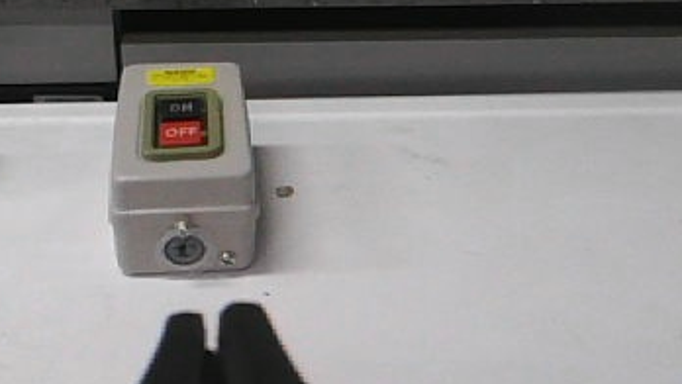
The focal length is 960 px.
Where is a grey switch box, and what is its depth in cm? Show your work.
Location: (183, 167)
Edge pixels: (110, 169), (255, 169)
Apparent size = 255 - 110 = 145 px
Actual size: about 5.7 cm
Distance from the camera = focal length * actual size / apparent size = 960 * 5.7 / 145 = 37.7 cm
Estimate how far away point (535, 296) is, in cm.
38.0
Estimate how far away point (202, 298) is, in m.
0.382
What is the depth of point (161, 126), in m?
0.399
